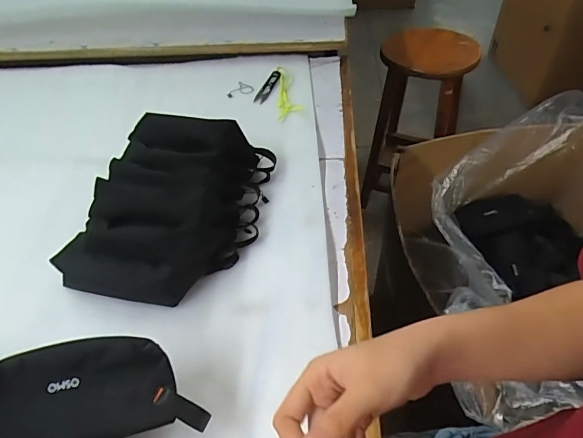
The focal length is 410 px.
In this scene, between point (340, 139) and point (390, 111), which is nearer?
point (340, 139)

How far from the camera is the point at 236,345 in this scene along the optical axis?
44.8cm

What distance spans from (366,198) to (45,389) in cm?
137.9

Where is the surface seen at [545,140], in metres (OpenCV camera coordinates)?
(0.580, -0.179, 0.948)

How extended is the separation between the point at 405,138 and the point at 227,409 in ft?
4.70

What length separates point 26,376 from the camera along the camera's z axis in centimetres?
35.6

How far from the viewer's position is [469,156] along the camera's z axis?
0.87 metres

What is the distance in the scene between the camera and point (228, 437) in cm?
39.1

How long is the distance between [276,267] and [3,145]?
57.8 cm

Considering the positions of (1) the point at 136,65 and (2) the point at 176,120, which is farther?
(1) the point at 136,65

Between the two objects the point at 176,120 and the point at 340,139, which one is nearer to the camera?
the point at 176,120

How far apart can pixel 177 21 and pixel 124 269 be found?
707 mm

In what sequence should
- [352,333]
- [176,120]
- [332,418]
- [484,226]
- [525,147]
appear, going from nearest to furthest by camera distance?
[332,418], [352,333], [176,120], [525,147], [484,226]

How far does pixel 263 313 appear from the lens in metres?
0.47

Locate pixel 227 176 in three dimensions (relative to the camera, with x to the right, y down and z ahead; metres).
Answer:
(-0.087, -0.058, 0.569)

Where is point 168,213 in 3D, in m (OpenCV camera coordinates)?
(-0.147, -0.007, 0.496)

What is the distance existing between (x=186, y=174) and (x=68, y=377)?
0.25 meters

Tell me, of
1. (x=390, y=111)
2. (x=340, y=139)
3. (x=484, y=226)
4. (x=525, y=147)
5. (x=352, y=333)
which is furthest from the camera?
(x=390, y=111)

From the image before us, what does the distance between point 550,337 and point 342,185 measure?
0.35 m

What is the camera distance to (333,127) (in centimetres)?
70.4

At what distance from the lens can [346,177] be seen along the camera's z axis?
2.038 feet

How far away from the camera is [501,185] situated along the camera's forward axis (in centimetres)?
103.6

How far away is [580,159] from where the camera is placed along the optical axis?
3.250 feet
